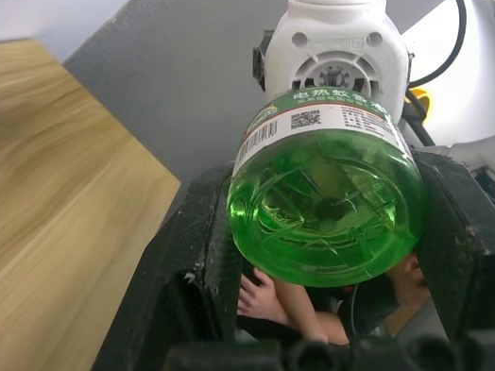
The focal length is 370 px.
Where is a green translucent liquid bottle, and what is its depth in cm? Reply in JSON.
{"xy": [326, 199], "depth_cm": 7.9}
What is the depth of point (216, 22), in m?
0.657
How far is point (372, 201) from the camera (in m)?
0.079
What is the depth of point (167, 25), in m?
0.644
